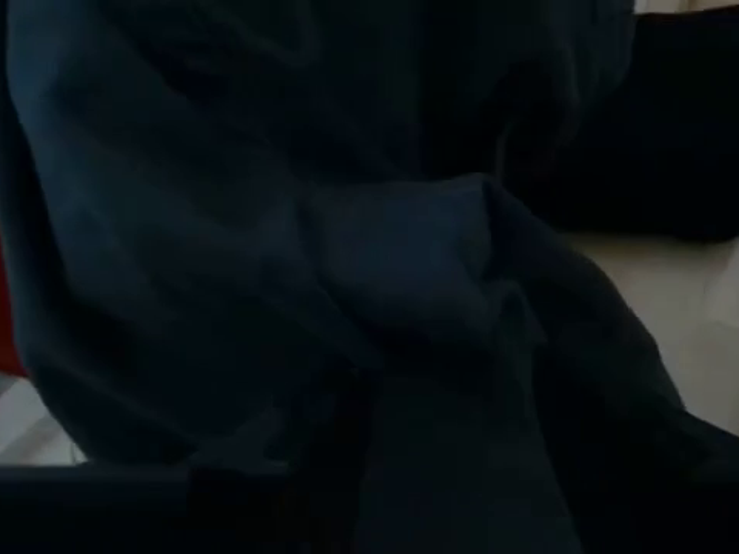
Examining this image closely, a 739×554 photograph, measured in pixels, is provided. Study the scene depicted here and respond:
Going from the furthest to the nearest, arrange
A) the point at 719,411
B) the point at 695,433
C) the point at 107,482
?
1. the point at 719,411
2. the point at 695,433
3. the point at 107,482

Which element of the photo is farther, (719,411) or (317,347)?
(719,411)

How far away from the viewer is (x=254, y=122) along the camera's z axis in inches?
4.08

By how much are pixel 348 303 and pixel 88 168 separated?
52 millimetres

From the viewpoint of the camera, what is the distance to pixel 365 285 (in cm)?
8.8

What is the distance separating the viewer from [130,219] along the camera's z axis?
92mm

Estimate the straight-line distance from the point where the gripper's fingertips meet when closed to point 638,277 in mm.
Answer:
255

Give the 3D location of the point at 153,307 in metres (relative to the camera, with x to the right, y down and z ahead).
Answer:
(-0.041, 0.006, 0.099)

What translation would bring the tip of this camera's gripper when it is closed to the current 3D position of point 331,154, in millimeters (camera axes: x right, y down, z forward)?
(-28, -47, 4)

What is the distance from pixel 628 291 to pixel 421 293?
27.2cm

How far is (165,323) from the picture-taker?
0.101m

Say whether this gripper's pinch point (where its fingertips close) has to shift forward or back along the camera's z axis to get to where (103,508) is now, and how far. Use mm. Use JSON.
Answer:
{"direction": "back", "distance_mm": 71}

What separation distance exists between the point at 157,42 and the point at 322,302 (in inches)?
2.24

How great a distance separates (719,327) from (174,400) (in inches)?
11.86

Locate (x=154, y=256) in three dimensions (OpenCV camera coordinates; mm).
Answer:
(-38, -4, 93)

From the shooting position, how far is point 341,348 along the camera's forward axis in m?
0.094

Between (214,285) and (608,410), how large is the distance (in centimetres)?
7.0

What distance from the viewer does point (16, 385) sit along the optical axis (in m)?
0.439

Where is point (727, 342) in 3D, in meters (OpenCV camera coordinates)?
(0.210, 0.038, 0.273)

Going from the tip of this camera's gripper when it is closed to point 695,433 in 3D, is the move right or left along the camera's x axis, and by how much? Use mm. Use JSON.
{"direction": "right", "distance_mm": 25}

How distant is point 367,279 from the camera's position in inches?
3.48

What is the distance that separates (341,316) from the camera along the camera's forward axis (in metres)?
0.091

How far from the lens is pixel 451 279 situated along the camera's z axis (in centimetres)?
8.6

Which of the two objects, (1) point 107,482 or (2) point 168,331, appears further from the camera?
(2) point 168,331

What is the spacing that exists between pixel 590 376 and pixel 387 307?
38 millimetres

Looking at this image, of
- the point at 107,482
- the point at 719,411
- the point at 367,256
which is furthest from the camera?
the point at 719,411
